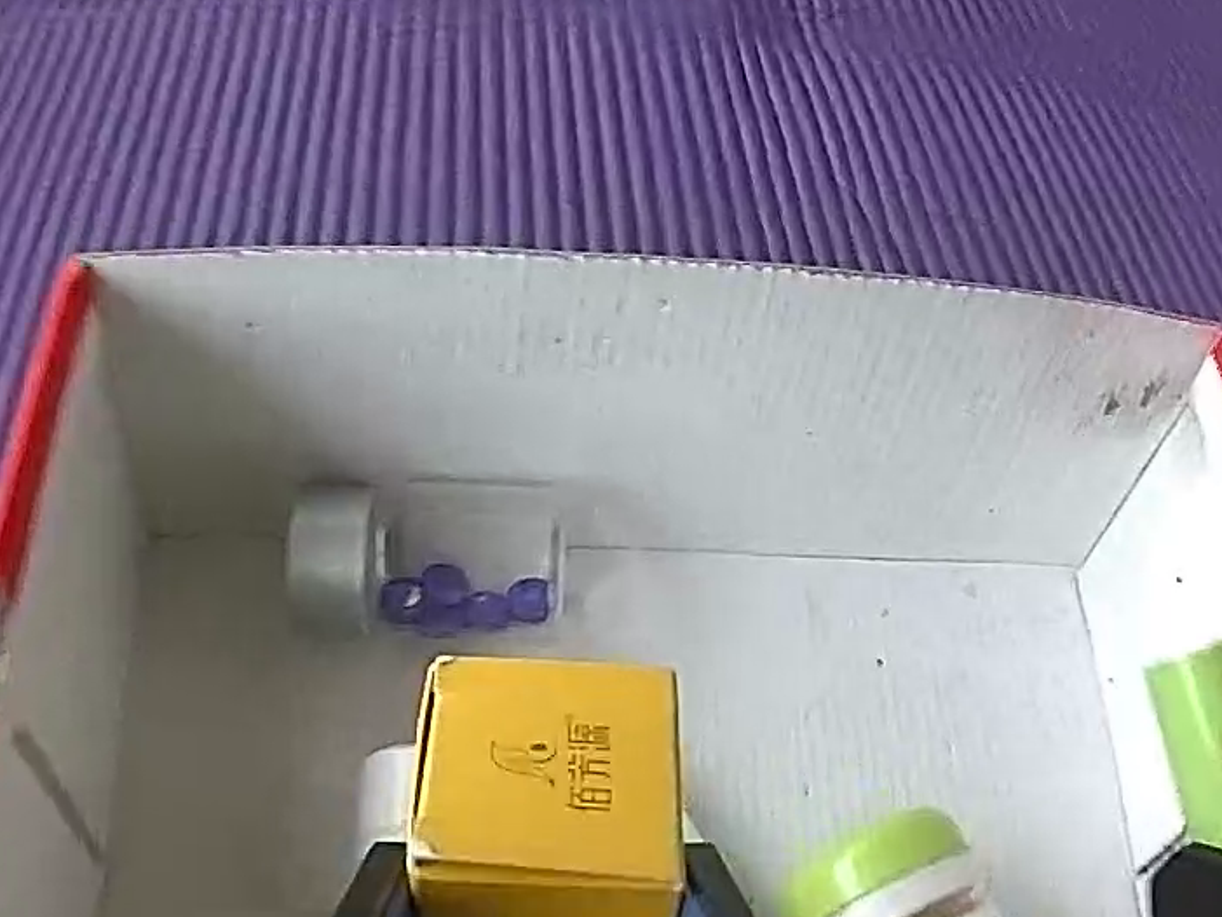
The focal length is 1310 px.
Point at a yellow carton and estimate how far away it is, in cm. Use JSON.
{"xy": [551, 877], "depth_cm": 12.5}
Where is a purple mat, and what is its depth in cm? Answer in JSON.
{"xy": [556, 14], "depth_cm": 51.6}
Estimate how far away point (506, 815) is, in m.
0.129
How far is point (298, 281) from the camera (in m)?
0.279
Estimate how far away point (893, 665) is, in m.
0.349
